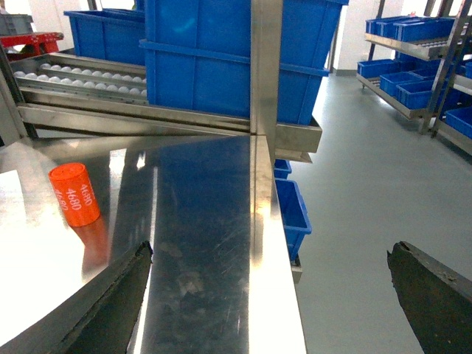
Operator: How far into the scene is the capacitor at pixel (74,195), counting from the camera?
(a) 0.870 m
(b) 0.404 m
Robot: b
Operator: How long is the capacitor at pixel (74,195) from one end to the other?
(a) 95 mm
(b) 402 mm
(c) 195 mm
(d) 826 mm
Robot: a
